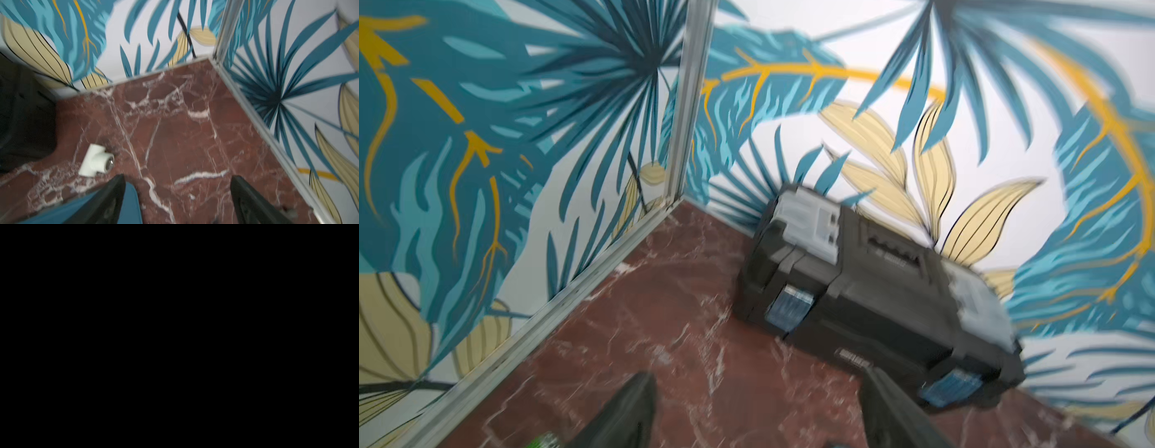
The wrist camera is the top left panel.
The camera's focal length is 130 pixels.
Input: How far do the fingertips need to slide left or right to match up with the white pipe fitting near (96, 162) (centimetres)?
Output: left: 17.6 centimetres
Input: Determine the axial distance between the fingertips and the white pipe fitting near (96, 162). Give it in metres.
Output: 0.134 metres
